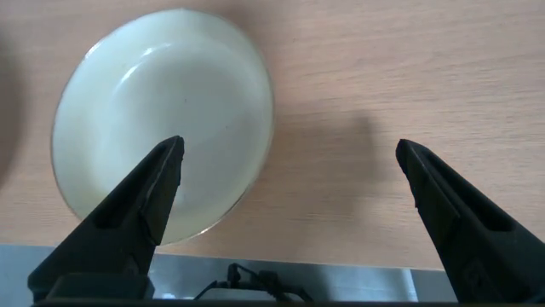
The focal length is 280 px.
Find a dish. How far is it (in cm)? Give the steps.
Pixel: (162, 111)
Edges: (64, 91), (267, 155)
Apparent span = √((267 - 64)² + (155 - 91)²) = 213 px
Actual span ≈ 13.5 cm
Distance = focal length · actual span / apparent span = 280 · 13.5 / 213 = 17.7 cm
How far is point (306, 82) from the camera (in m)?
0.178
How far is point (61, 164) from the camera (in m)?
0.169
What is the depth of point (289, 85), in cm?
18.0
